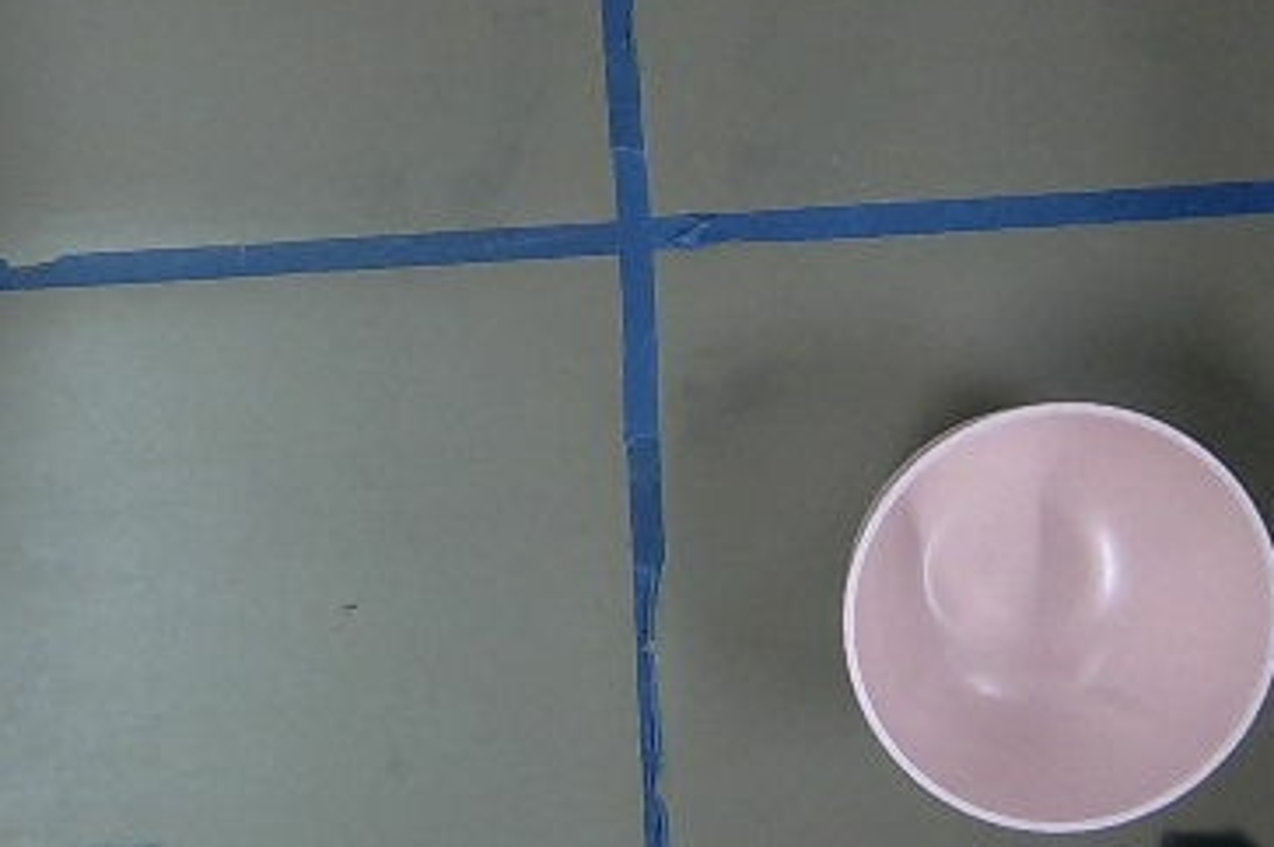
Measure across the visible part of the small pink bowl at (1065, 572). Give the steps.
True size ≈ 12.3 cm
Opposite edges: (1062, 404), (1062, 831)
Apparent size = 831 - 404 = 427 px
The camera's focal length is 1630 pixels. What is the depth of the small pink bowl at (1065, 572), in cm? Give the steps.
Distance = focal length × true size / apparent size = 1630 × 12.3 / 427 = 47.0 cm
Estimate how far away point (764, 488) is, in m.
0.50
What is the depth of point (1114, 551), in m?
0.49
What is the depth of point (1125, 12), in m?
0.48
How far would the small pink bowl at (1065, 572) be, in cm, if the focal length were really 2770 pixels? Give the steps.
Distance = focal length × true size / apparent size = 2770 × 12.3 / 427 = 79.8 cm
